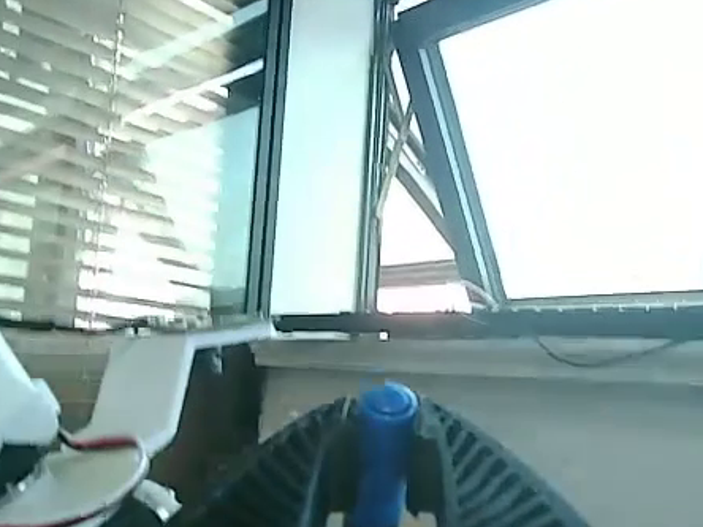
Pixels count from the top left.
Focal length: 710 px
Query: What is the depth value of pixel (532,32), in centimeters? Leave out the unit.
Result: 84.9
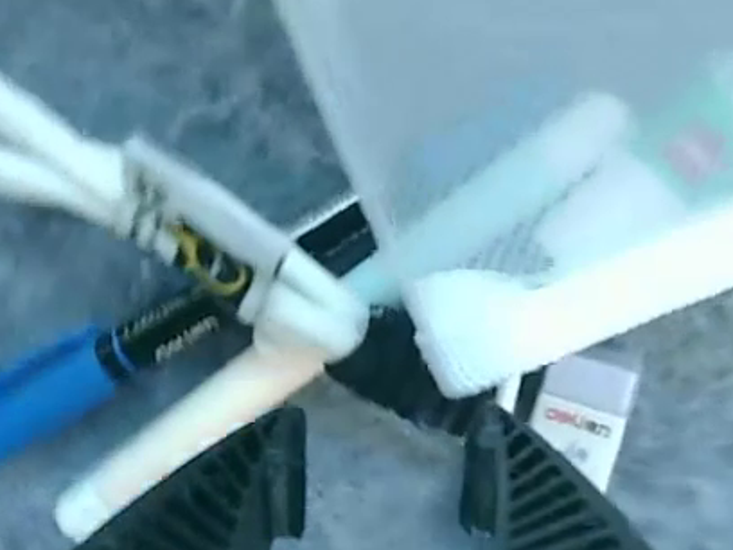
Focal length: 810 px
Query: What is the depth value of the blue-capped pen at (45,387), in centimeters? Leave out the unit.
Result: 16.7
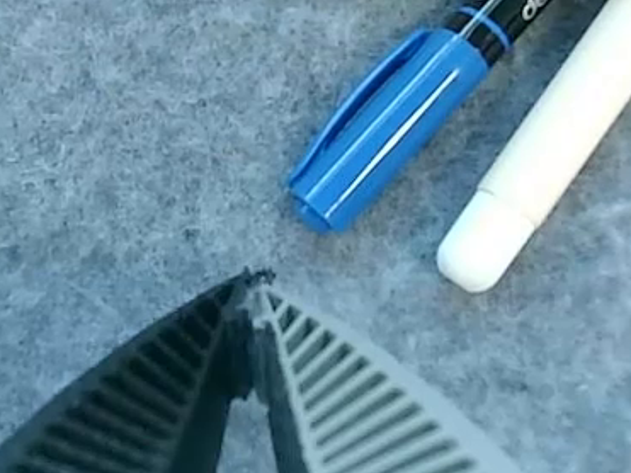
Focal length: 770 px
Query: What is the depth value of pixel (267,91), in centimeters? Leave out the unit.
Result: 14.2
